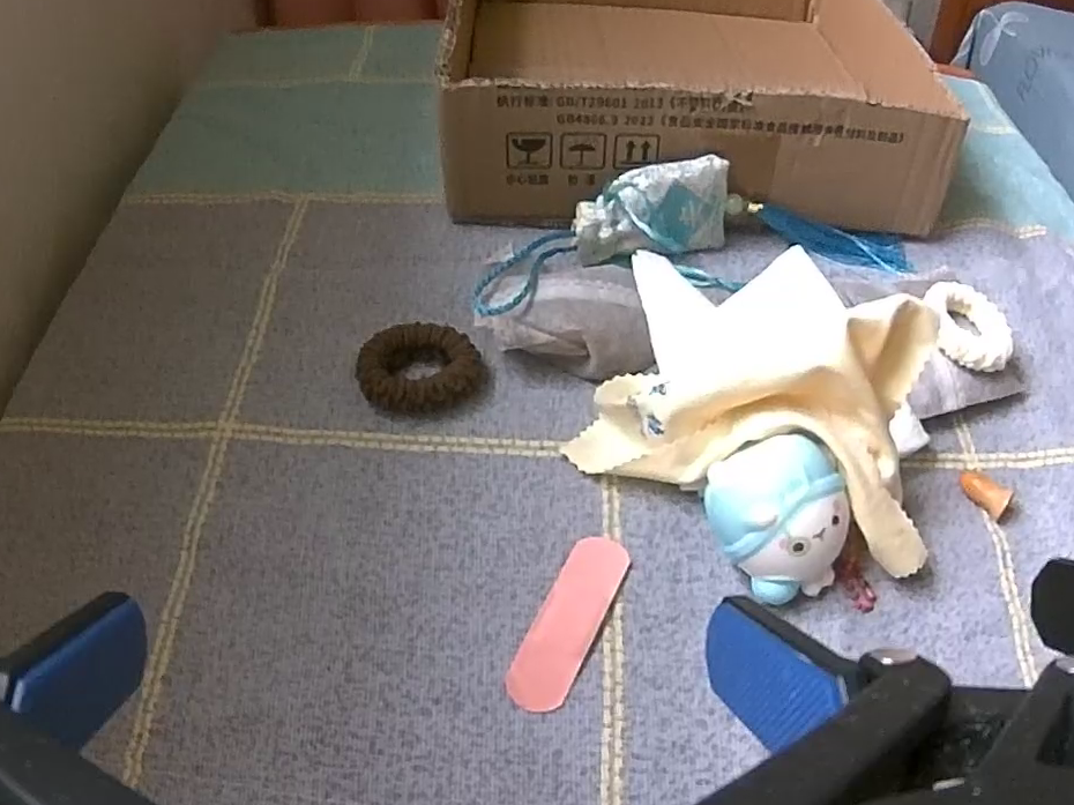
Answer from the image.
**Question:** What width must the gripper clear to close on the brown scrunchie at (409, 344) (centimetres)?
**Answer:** 5.0 cm.

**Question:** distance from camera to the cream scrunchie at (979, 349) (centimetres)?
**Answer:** 29.8 cm.

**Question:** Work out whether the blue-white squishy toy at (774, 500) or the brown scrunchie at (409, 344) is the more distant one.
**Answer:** The brown scrunchie.

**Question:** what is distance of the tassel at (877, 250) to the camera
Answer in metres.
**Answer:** 0.378 m.

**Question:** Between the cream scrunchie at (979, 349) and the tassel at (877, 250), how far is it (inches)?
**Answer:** 3.8 in.

